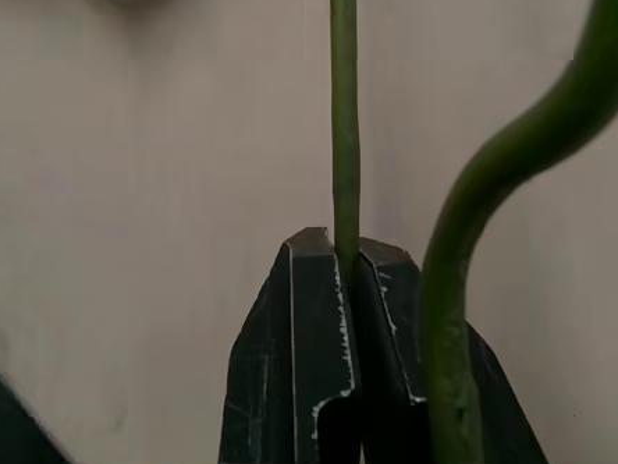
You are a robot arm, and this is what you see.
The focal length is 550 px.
Work out how far the spot at (49, 258) is from the spot at (561, 307).
Options: 119 mm | 63 mm | 422 mm | 224 mm
119 mm
I want to know how far the spot at (112, 297) is from the spot at (106, 411). (Unit: millimetres)
25 mm
200 mm: is the spot at (164, 84) farther than that from the camera?
Options: Yes | No
No
what depth is the spot at (86, 247) at
Options: 129 mm | 61 mm
129 mm
